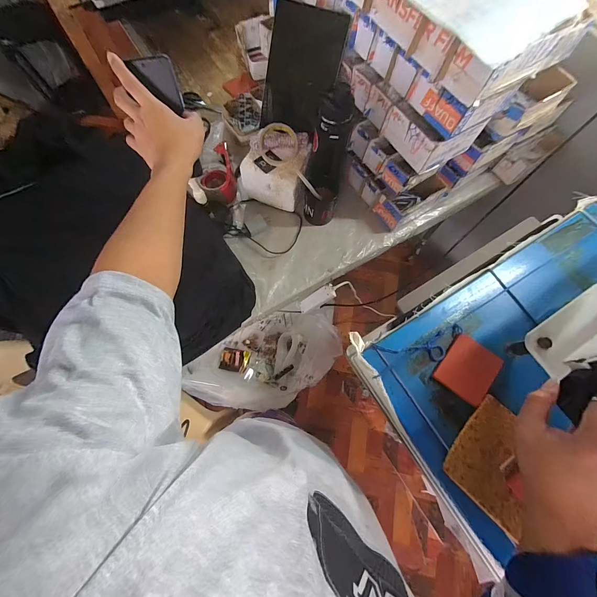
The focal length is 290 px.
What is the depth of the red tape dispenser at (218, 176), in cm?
75.7
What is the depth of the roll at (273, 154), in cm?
66.5
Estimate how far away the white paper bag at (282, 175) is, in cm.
73.7
